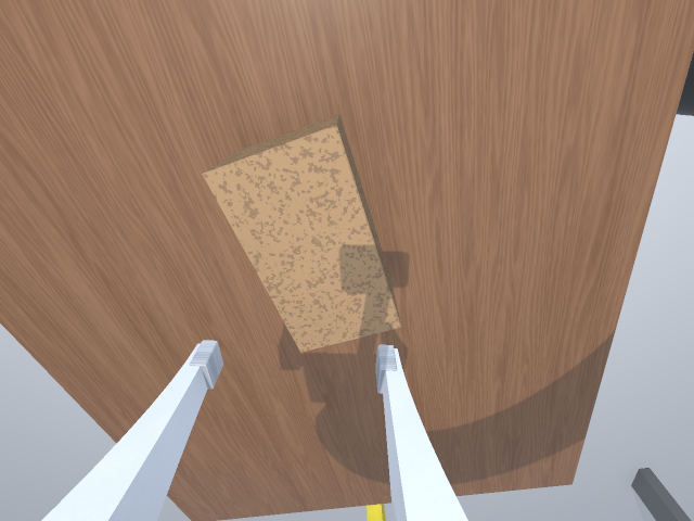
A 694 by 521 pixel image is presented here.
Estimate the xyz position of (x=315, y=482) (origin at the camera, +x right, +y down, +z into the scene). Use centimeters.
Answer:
(-4.6, 31.8, 44.9)

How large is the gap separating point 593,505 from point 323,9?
2743mm

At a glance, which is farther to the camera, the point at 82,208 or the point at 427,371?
the point at 427,371

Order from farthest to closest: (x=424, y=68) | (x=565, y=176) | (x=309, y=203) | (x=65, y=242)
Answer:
(x=65, y=242), (x=565, y=176), (x=424, y=68), (x=309, y=203)

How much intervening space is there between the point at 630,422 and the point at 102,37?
215.1 cm

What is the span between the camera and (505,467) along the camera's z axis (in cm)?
43.0

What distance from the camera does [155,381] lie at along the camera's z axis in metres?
0.345

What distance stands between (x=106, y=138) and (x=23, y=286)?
0.575ft

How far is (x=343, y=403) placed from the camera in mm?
363

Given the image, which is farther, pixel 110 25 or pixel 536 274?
pixel 536 274

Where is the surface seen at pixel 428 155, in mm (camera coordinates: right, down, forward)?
(60, -76, 228)

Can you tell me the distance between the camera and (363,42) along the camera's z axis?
0.638ft

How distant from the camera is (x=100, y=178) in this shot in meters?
0.236

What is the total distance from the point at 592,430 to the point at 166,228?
1.998 meters

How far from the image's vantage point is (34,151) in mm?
226

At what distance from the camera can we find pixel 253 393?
1.164ft

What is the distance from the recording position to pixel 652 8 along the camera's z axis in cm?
18.6
